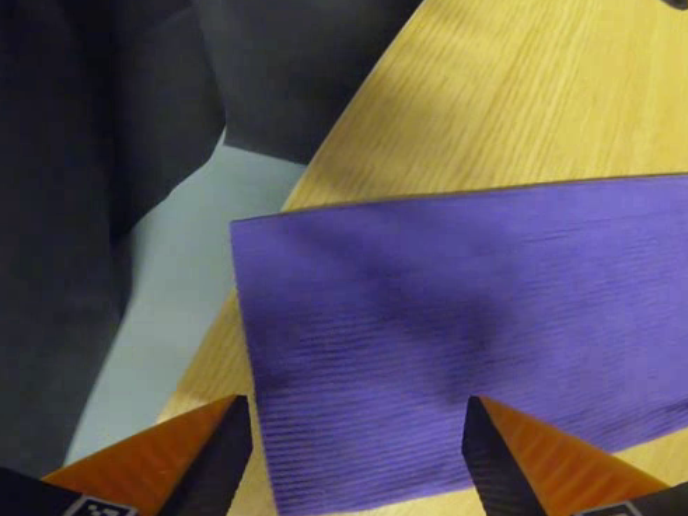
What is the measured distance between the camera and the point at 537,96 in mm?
178

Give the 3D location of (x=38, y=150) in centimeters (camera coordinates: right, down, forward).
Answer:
(-36.5, -13.8, 42.9)

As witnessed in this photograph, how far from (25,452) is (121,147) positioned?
63.5 centimetres

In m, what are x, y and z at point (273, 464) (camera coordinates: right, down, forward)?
(-0.027, 0.092, 0.156)

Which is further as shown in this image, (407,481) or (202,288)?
(202,288)

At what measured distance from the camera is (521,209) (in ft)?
0.569

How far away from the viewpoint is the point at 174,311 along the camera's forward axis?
0.882 meters

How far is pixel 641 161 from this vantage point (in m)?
0.178

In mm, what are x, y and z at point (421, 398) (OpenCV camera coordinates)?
(29, 62, 164)

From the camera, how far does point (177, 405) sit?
0.159m

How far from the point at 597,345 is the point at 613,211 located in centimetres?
6.9

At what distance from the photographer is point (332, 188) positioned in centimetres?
16.9

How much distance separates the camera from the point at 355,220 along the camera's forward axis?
169mm

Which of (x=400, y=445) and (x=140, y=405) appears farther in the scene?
(x=140, y=405)

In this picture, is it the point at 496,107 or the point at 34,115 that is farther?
the point at 34,115

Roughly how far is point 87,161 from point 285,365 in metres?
0.549

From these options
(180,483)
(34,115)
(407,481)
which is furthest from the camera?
(34,115)

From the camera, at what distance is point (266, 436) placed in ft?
0.518

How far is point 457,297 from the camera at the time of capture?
6.65 inches

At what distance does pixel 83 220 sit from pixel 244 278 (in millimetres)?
540

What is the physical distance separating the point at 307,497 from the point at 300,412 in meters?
0.042

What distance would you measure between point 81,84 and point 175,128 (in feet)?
0.928

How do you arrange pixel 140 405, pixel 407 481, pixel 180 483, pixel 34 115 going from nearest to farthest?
1. pixel 180 483
2. pixel 407 481
3. pixel 34 115
4. pixel 140 405
